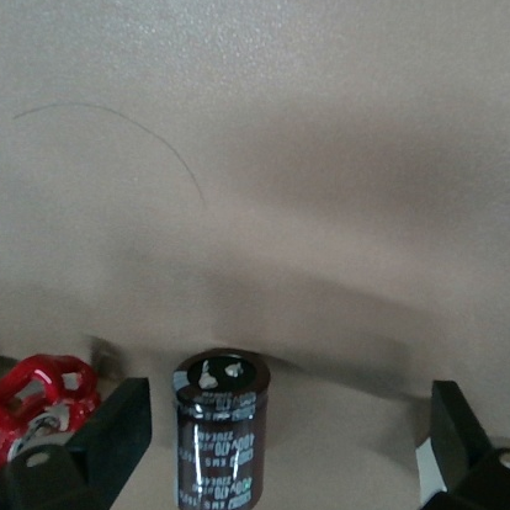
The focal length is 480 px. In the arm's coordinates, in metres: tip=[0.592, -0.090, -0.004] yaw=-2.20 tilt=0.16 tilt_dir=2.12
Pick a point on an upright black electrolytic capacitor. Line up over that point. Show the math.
Upright black electrolytic capacitor: at (221, 436)
Spot straight below the gripper: (291, 401)
Error right in the picture ≈ -0.018 m
Error up in the picture ≈ 0.006 m, after correcting for the viewing angle (in raw pixels, the point is below the landing spot)
Picture right, in the arm's axes = (cos(yaw), sin(yaw)) = (cos(-2.20), sin(-2.20)) = (-0.589, -0.808)
Picture up, in the arm's axes = (-sin(yaw), cos(yaw)) = (0.808, -0.589)
Move = error right · picture right + error up · picture up = -0.018 · (-0.589, -0.808) + 0.006 · (0.808, -0.589) = (0.015, 0.011) m
Goal = tip + move = (0.592, -0.090) + (0.015, 0.011) = (0.607, -0.079) m
Length of the move = √(0.015² + 0.011²) = 0.019 m
Lined up before the move (within 0.02 m)? 0.019 < 0.02, so yes
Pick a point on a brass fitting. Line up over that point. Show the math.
Brass fitting: at (27, 399)
Spot straight below the gripper: (291, 401)
Error right in the picture ≈ -0.073 m
Error up in the picture ≈ 0.019 m
Picture right, in the arm's axes = (cos(yaw), sin(yaw)) = (cos(-2.20), sin(-2.20)) = (-0.589, -0.808)
Picture up, in the arm's axes = (-sin(yaw), cos(yaw)) = (0.808, -0.589)
Move = error right · picture right + error up · picture up = -0.073 · (-0.589, -0.808) + 0.019 · (0.808, -0.589) = (0.058, 0.048) m
Goal = tip + move = (0.592, -0.090) + (0.058, 0.048) = (0.650, -0.042) m
Length of the move = √(0.058² + 0.048²) = 0.075 m
Lined up before the move (within 0.02 m)? 0.075 ≥ 0.02, so no
